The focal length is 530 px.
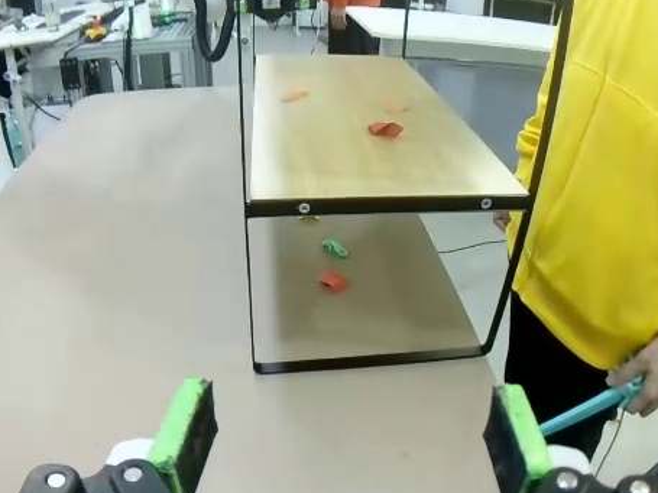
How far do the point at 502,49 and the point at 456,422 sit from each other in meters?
1.306

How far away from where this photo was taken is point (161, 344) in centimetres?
44.8

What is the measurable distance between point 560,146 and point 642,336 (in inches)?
9.52

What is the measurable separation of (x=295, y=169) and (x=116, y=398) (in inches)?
9.25

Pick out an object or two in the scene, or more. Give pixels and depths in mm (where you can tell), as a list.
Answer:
- thin teal handle (583, 412)
- shelf (366, 151): 380 mm

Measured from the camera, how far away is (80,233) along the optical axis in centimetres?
62.8

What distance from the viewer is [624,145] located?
49.0 cm

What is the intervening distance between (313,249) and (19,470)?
35.3 cm

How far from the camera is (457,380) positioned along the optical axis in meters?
0.389

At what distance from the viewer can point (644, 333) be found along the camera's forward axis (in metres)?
0.532

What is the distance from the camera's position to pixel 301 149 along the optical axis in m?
0.385

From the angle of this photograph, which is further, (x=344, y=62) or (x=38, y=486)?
(x=344, y=62)

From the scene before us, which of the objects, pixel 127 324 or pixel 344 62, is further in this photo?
pixel 344 62

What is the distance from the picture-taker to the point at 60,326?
0.478 metres

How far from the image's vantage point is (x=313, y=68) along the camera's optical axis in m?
0.563

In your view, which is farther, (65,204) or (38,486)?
(65,204)

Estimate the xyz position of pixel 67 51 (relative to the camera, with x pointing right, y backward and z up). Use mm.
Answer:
(-1010, -1778, 755)

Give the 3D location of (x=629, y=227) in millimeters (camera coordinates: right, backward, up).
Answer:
(324, -506, 19)
